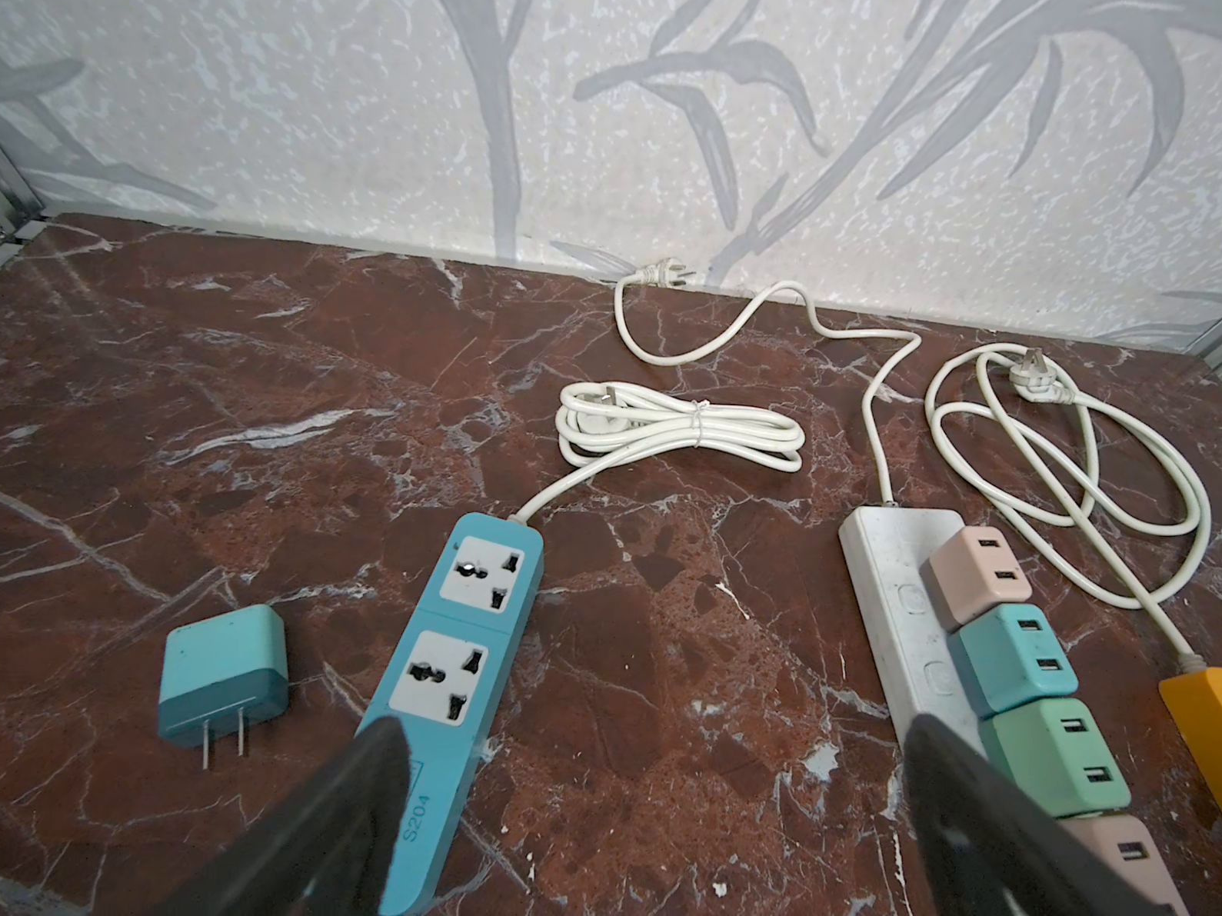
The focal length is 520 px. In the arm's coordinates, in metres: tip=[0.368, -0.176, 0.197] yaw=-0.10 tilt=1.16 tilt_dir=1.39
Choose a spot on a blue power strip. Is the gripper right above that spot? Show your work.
Blue power strip: at (440, 690)
Going straight down, the gripper lands at: (572, 846)
Offset right in the image ≈ -0.067 m
Offset up in the image ≈ 0.052 m
Image right, in the arm's axes = (cos(yaw), sin(yaw)) = (cos(-0.10), sin(-0.10)) = (0.995, -0.100)
Image up, in the arm's axes = (-sin(yaw), cos(yaw)) = (0.100, 0.995)
Move = offset right × image right + offset up × image up = -0.067 × (0.995, -0.100) + 0.052 × (0.100, 0.995) = (-0.061, 0.058) m
New position = tip + move = (0.368, -0.176) + (-0.061, 0.058) = (0.307, -0.118) m
Length of the move = √((-0.061)² + 0.058²) = 0.084 m
Lined up (within 0.02 m)? 0.084 ≥ 0.02, so no
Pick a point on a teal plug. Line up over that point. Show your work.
Teal plug: at (224, 671)
Going straight down, the gripper lands at: (572, 846)
Offset right in the image ≈ -0.160 m
Offset up in the image ≈ 0.056 m
Image right, in the arm's axes = (cos(yaw), sin(yaw)) = (cos(-0.10), sin(-0.10)) = (0.995, -0.100)
Image up, in the arm's axes = (-sin(yaw), cos(yaw)) = (0.100, 0.995)
Move = offset right × image right + offset up × image up = -0.160 × (0.995, -0.100) + 0.056 × (0.100, 0.995) = (-0.154, 0.072) m
New position = tip + move = (0.368, -0.176) + (-0.154, 0.072) = (0.214, -0.104) m
Length of the move = √((-0.154)² + 0.072²) = 0.170 m
Already lined up (within 0.02 m)? 0.170 ≥ 0.02, so no
